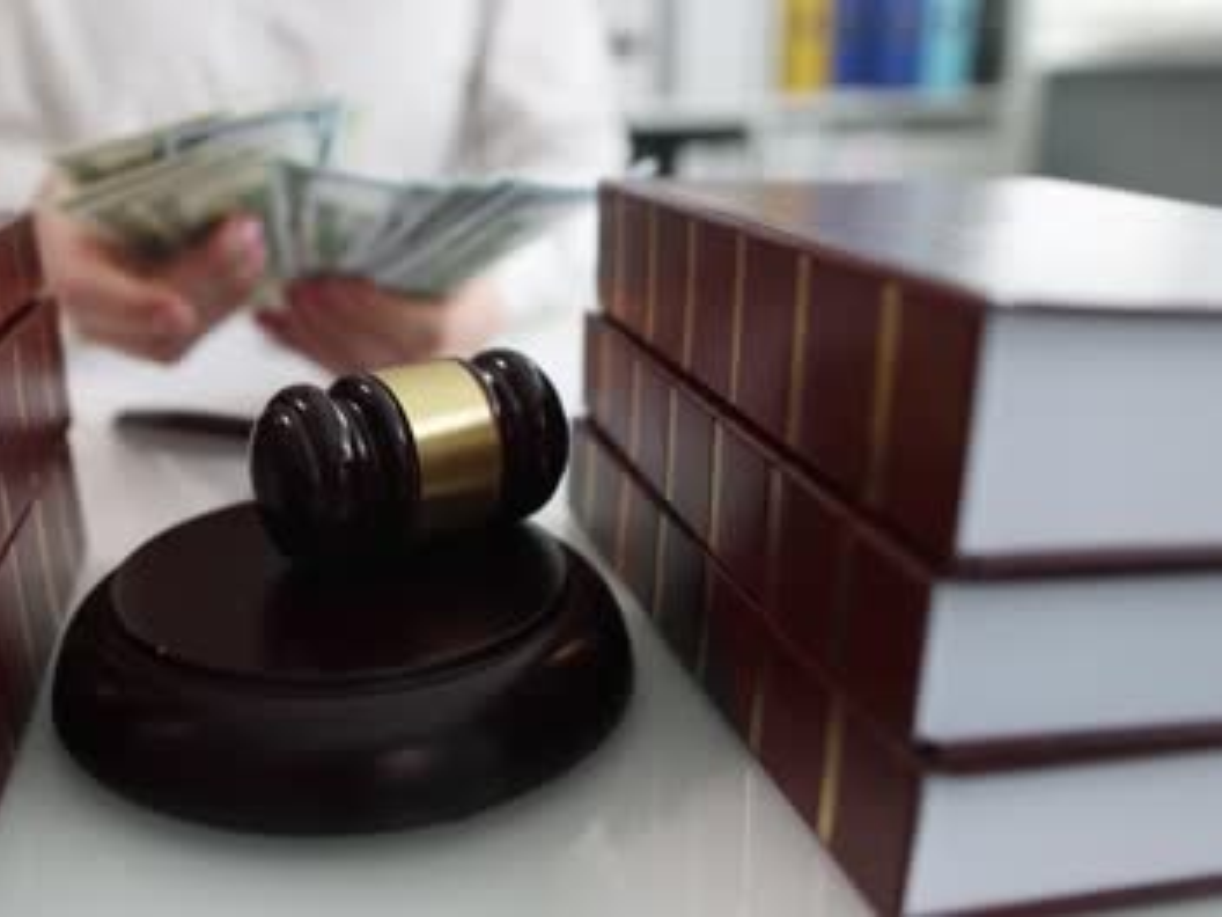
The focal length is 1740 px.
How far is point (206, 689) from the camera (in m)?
0.321
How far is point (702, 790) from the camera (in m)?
0.335
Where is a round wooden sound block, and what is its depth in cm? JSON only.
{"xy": [338, 679], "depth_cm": 32.1}
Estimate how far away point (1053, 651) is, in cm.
28.9
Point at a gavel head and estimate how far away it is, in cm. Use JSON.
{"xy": [407, 453], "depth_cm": 35.4}
